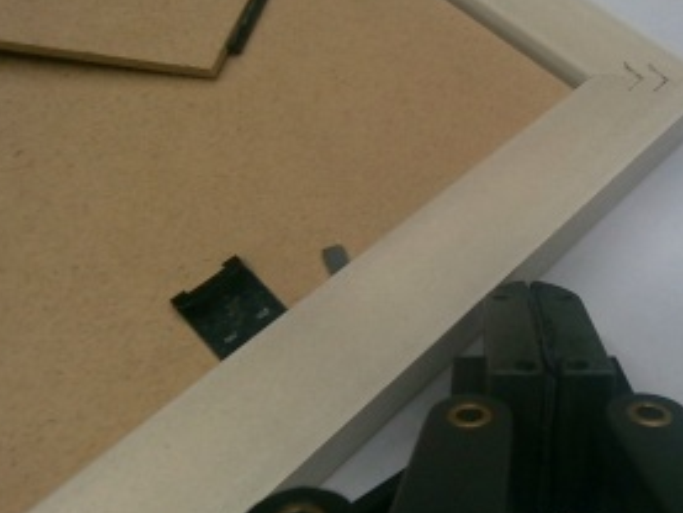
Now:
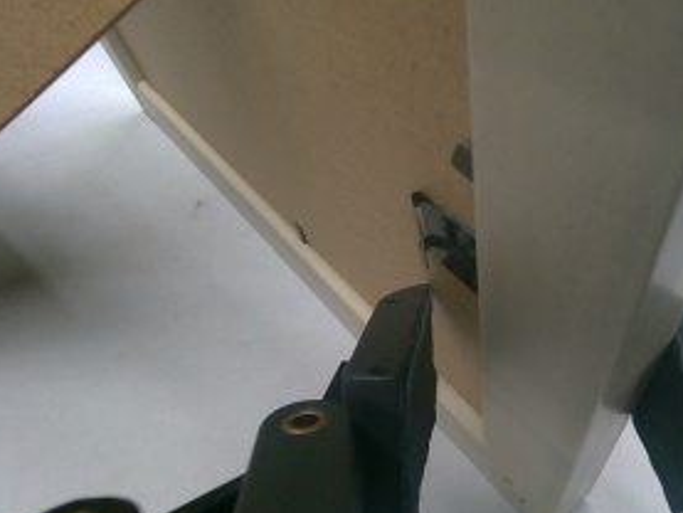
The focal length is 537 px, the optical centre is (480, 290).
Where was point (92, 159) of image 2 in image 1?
out of view
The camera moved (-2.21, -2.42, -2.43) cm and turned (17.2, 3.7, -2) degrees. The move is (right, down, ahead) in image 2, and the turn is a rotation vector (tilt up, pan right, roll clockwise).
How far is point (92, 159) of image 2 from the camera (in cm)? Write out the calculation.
Match in image 1: out of view, so can't triangulate
Depth ≈ 20.6 cm
